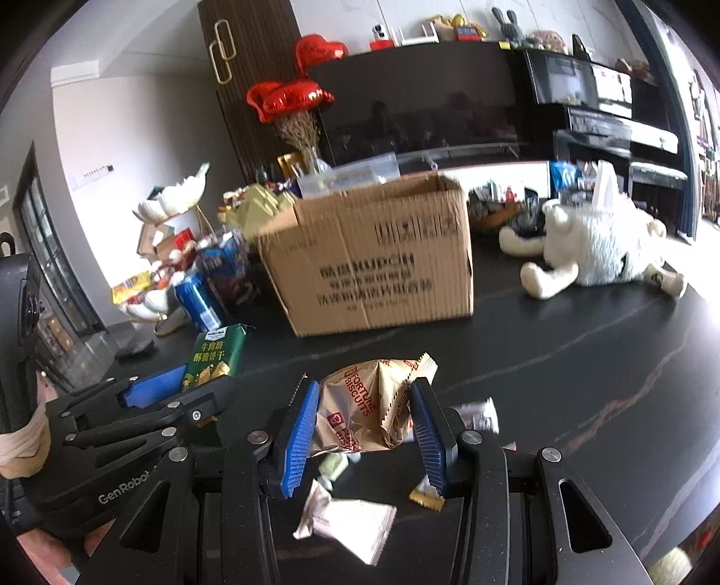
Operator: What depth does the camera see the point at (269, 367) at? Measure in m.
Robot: ~0.341 meters.
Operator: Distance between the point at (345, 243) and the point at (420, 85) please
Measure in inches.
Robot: ~60.4 inches.
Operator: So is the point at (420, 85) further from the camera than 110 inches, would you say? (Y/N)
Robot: N.
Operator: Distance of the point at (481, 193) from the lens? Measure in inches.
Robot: ~19.1 inches.
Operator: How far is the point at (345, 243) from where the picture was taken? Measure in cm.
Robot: ~27.9 centimeters.
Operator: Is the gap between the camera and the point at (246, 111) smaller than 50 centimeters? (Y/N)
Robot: N.
